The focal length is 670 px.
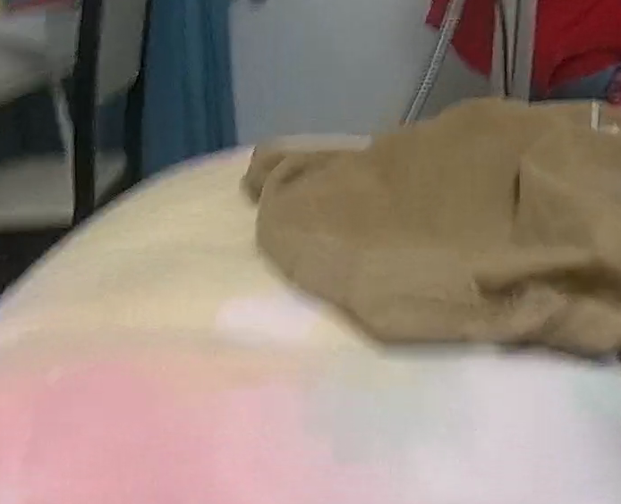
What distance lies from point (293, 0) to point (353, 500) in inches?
59.59

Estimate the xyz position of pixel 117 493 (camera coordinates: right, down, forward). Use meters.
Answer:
(-0.075, 0.086, 0.230)

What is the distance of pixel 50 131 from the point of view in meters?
1.673

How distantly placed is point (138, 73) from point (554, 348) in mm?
1301

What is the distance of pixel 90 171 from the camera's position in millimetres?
1167

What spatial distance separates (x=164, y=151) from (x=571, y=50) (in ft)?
3.282

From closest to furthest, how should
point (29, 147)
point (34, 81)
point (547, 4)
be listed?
point (547, 4)
point (34, 81)
point (29, 147)

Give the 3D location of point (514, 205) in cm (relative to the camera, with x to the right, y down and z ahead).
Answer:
(11.1, -2.7, 35.5)

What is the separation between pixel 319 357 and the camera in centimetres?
29.8

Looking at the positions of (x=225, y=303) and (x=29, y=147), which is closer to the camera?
(x=225, y=303)

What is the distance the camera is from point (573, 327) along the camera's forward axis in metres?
0.289

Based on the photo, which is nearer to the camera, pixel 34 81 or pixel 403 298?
pixel 403 298

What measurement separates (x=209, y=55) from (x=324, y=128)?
34.1 centimetres

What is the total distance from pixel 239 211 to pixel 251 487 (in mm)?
243

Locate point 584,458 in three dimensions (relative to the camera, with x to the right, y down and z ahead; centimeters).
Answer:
(10.5, 7.8, 23.1)

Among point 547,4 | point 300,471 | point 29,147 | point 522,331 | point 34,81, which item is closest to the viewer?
point 300,471

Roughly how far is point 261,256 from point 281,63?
1.325 m

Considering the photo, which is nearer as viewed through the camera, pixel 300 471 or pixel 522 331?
pixel 300 471

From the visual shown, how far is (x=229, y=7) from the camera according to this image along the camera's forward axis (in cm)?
153.9

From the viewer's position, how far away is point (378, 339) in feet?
1.014

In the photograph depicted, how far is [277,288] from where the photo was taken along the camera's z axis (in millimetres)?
353

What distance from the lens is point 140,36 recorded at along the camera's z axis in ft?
4.373

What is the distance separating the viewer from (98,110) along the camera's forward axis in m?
1.151
